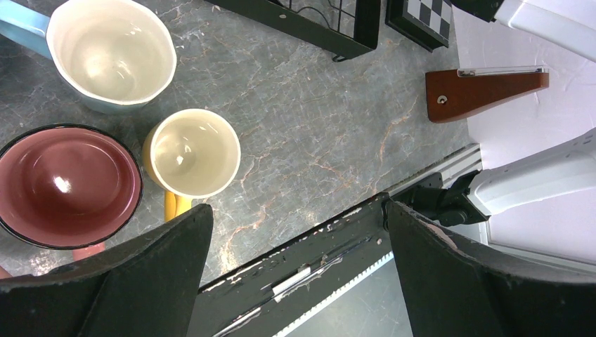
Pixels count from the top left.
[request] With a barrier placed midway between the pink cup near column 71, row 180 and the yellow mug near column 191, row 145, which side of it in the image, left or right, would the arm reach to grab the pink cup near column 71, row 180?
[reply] left
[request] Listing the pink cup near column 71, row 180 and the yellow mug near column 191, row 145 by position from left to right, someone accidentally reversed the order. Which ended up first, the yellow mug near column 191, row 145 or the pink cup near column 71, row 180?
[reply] the yellow mug
